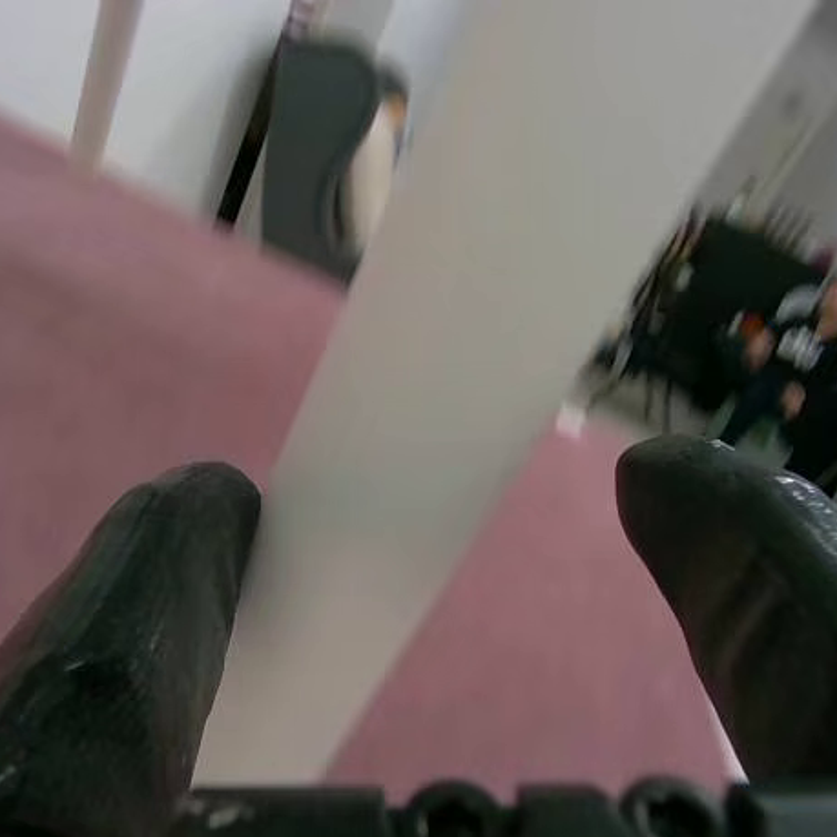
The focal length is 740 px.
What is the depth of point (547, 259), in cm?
8.2
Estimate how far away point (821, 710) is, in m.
0.064
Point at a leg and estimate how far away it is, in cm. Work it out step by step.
Position in the image: (495, 329)
Edge pixels: (350, 291), (551, 418)
Size in the image = sqrt((551 - 350)^2 + (418 - 291)^2) = 238 px
True size ≈ 2.8 cm
Depth = focal length * true size / size in the image = 740 * 2.8 / 238 = 8.7 cm
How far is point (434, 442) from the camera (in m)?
0.089
